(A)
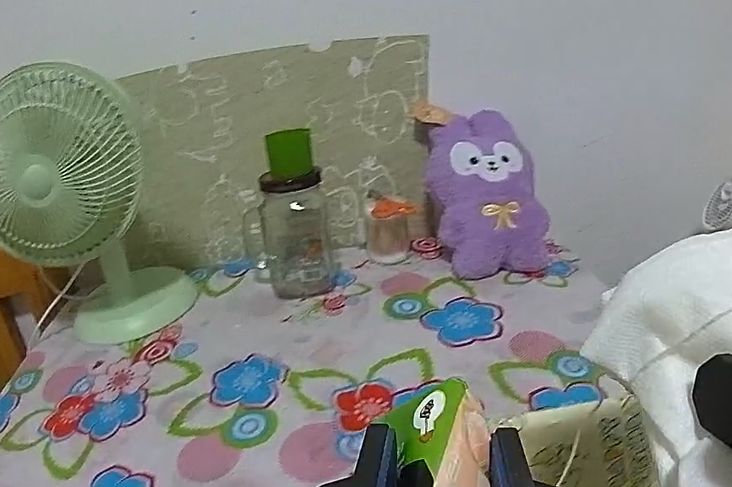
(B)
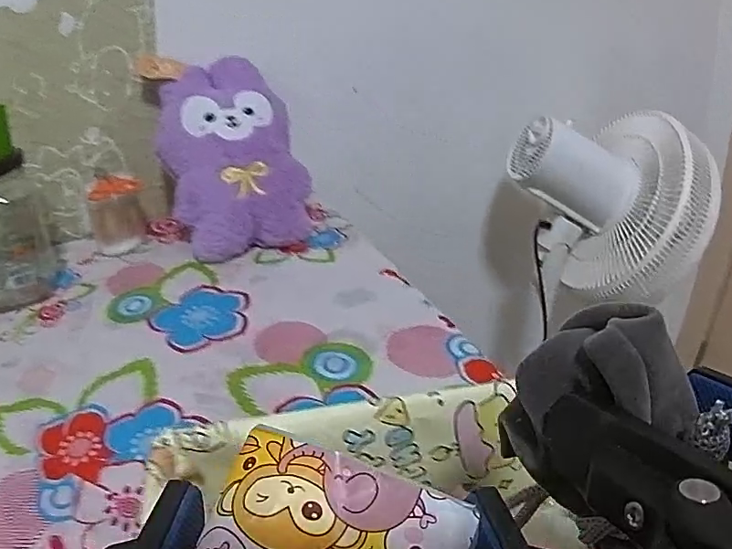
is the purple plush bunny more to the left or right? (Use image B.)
left
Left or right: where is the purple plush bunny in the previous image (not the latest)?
right
